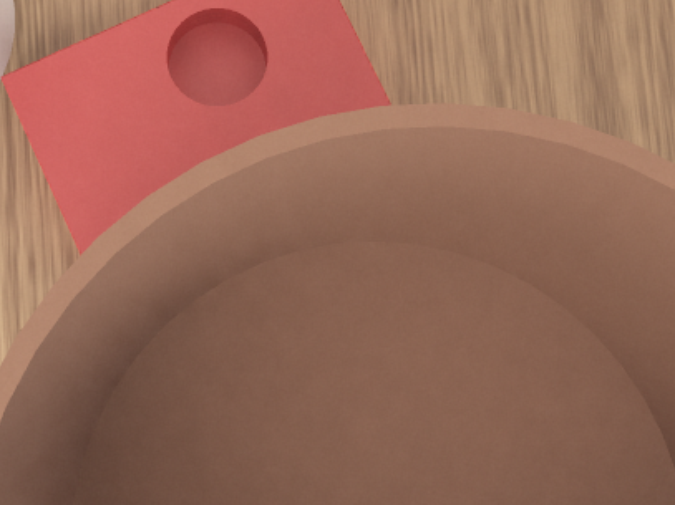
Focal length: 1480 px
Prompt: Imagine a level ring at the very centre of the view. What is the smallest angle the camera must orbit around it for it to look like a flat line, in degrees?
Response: roughly 82 degrees

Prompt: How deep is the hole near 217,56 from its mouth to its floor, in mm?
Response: roughly 14 mm

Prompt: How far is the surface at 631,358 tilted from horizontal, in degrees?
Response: roughly 86 degrees

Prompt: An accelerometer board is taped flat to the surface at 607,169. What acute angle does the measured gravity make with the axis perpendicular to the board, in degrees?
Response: roughly 86 degrees

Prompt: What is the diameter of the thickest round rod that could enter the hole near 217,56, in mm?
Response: roughly 26 mm

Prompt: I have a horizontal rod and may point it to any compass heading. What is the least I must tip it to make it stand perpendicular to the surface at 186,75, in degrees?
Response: roughly 90 degrees

